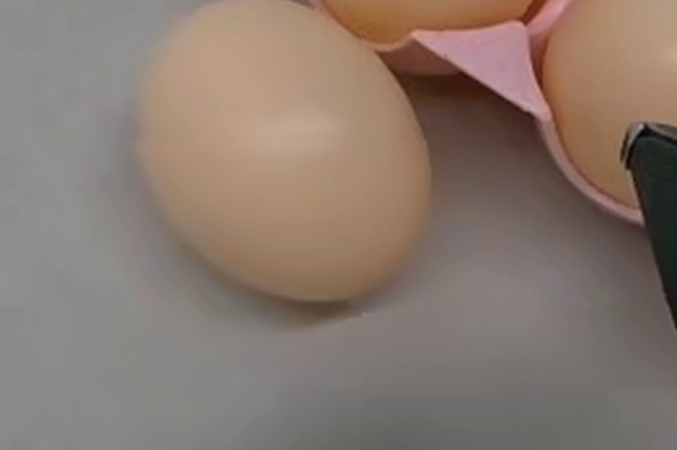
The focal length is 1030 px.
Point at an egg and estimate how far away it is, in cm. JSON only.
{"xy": [285, 164], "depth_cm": 13.1}
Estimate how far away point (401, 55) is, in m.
0.151
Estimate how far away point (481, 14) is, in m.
0.145
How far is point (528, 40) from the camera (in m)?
0.143
